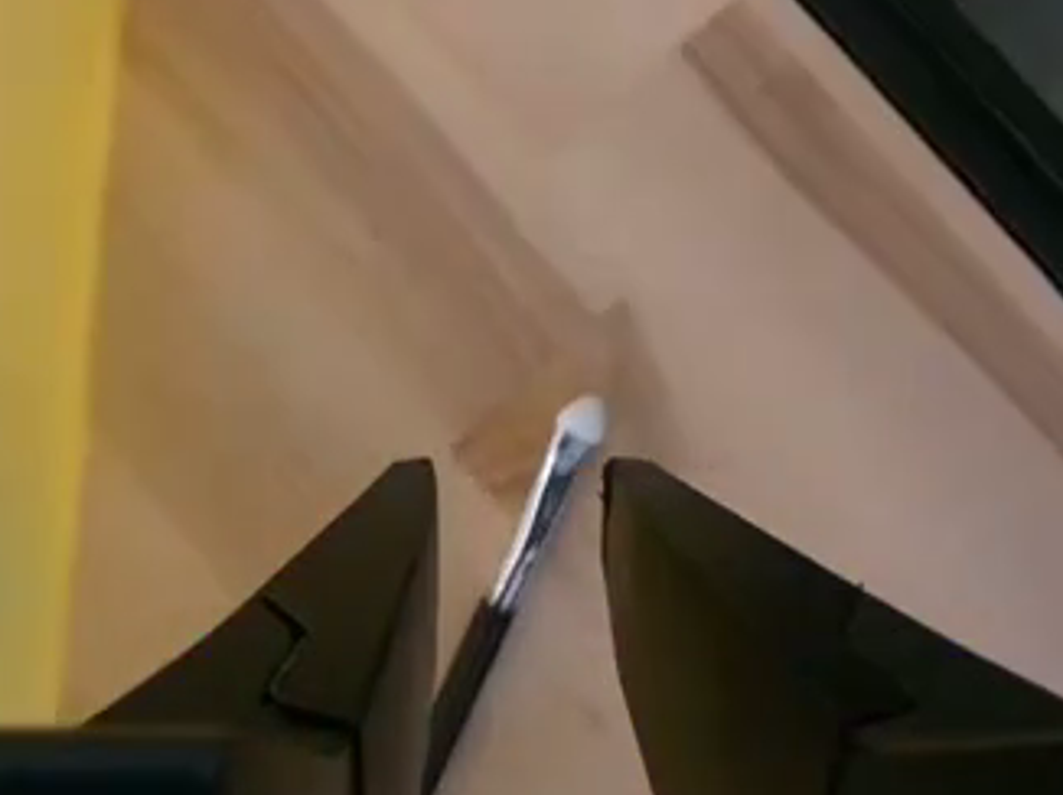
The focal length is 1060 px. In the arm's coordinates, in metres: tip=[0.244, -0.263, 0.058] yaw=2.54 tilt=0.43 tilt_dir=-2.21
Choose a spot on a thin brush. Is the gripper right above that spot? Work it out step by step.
Thin brush: pixel (568, 428)
Going straight down, the gripper lands at: (482, 462)
Offset right in the picture ≈ 0.015 m
Offset up in the picture ≈ 0.005 m
Picture right, in the arm's axes = (cos(yaw), sin(yaw)) = (cos(2.54), sin(2.54)) = (-0.824, 0.566)
Picture up, in the arm's axes = (-sin(yaw), cos(yaw)) = (-0.566, -0.824)
Move = offset right × picture right + offset up × picture up = 0.015 × (-0.824, 0.566) + 0.005 × (-0.566, -0.824) = (-0.015, 0.004) m
Target = tip + move = (0.244, -0.263) + (-0.015, 0.004) = (0.229, -0.259) m
Distance to move = √((-0.015)² + 0.004²) = 0.016 m
Lined up (within 0.02 m)? 0.016 < 0.02, so yes
